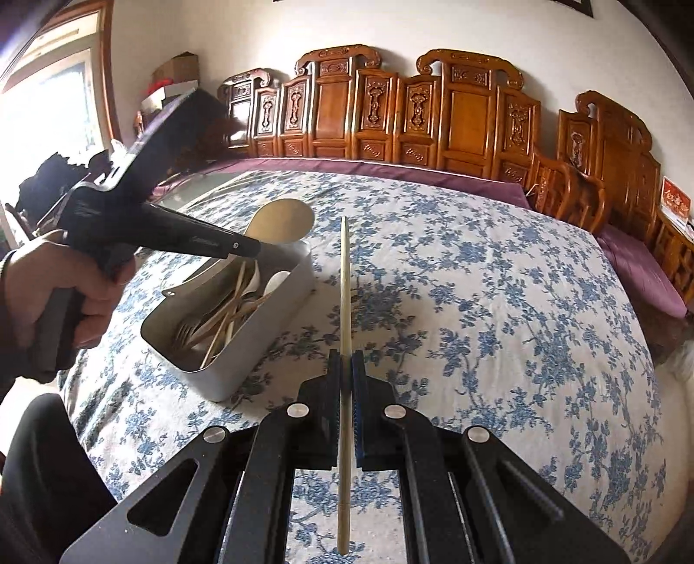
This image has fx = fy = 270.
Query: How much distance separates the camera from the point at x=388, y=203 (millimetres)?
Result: 536 millimetres
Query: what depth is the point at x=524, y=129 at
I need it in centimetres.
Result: 84.3 centimetres
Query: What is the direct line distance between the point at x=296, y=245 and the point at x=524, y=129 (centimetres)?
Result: 123.1 centimetres
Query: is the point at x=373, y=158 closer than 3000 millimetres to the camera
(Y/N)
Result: Y
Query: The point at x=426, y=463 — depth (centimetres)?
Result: 5.7 centimetres
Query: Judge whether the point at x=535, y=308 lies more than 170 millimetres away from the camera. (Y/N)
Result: Y
